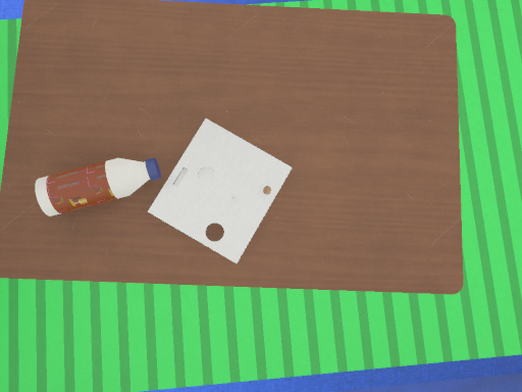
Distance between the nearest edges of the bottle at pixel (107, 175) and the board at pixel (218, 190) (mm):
11
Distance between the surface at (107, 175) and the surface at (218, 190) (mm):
154
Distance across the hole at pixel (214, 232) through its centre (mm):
27
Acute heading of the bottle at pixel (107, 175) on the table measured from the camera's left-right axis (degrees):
15
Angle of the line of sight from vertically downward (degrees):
8
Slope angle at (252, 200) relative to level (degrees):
0
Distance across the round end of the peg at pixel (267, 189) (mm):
11
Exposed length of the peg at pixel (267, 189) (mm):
10
